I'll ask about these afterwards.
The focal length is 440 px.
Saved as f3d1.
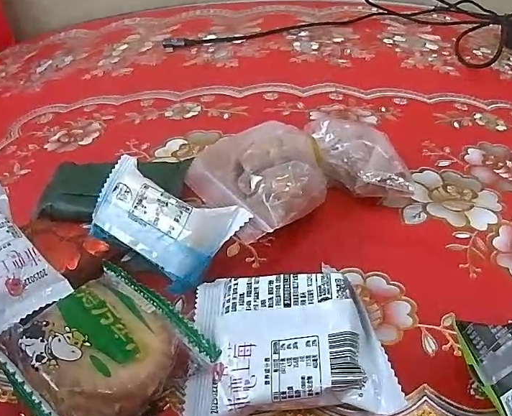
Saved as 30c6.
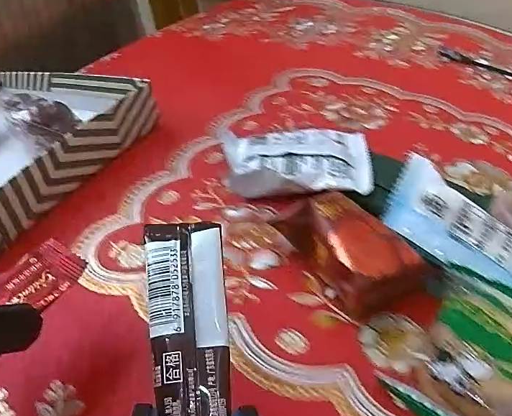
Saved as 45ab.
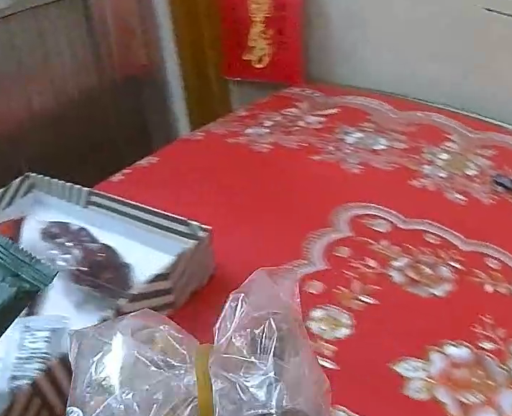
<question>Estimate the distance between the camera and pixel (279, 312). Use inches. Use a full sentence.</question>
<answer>Relative to the camera, pixel (279, 312) sits at a depth of 4.4 in.</answer>
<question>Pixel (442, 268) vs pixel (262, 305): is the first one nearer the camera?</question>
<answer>No.</answer>
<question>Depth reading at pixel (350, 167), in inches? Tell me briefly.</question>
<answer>In camera coordinates, pixel (350, 167) has a depth of 16.9 in.</answer>
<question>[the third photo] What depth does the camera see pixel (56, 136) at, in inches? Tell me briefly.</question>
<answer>The depth of pixel (56, 136) is 23.5 in.</answer>
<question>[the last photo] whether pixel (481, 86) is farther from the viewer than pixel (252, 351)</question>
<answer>Yes.</answer>
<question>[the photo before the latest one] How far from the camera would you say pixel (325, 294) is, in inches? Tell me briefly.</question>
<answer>Along the camera's viewing axis, pixel (325, 294) is 7.6 in out.</answer>
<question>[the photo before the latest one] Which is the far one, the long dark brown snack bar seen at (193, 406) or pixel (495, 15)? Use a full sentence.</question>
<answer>Ranking the long dark brown snack bar seen at (193, 406) and pixel (495, 15) by depth, the farther comes out as pixel (495, 15).</answer>
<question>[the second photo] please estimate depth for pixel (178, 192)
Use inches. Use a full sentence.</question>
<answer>The estimated depth of pixel (178, 192) from the camera is 10.1 in.</answer>
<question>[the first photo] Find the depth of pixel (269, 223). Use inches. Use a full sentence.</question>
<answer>Seen from the camera, pixel (269, 223) lies at a depth of 7.4 in.</answer>
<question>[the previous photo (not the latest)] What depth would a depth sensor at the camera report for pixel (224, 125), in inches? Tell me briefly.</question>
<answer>The range from the camera to pixel (224, 125) is 12.5 in.</answer>
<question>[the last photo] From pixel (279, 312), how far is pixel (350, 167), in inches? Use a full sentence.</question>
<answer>Measured point to point, pixel (279, 312) and pixel (350, 167) are 13.1 in apart.</answer>
